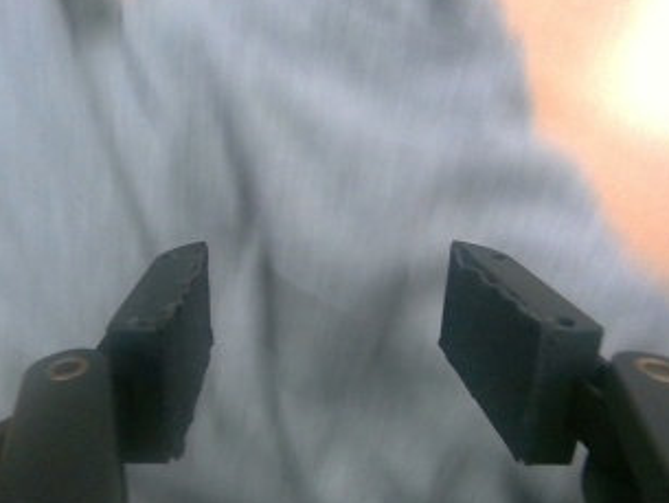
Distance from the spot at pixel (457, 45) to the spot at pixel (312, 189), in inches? 3.5 inches.
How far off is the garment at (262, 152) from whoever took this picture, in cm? 17.5 centimetres.
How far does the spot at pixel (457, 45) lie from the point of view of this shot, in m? 0.196 metres.
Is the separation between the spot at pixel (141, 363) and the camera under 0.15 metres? Yes.
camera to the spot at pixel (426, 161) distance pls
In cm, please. 17.5 centimetres.
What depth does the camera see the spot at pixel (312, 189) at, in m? 0.169 metres.
